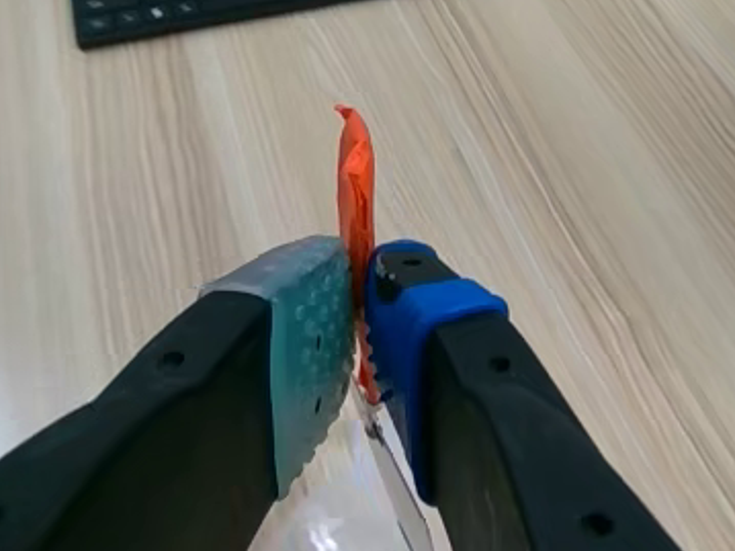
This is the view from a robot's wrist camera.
- Depth reading at the spot at pixel <670, 361>?
[A] 804 millimetres [B] 397 millimetres
- B
- Depth reading at the spot at pixel <693, 201>?
[A] 53 millimetres [B] 109 millimetres [C] 452 millimetres [D] 221 millimetres
- C
- Depth reading at the spot at pixel <670, 218>?
[A] 851 millimetres [B] 447 millimetres [C] 235 millimetres [D] 123 millimetres
- B
- Depth reading at the spot at pixel <506, 109>?
[A] 499 millimetres [B] 5023 millimetres [C] 2327 millimetres [D] 1078 millimetres
- A
- Depth reading at the spot at pixel <547, 248>?
[A] 203 millimetres [B] 440 millimetres
- B
- Depth reading at the spot at pixel <721, 322>?
[A] 201 millimetres [B] 580 millimetres [C] 286 millimetres [D] 407 millimetres
- D
- Can you tell how far the spot at pixel <498, 398> is from the camera?
[A] 168 millimetres [B] 82 millimetres
- B
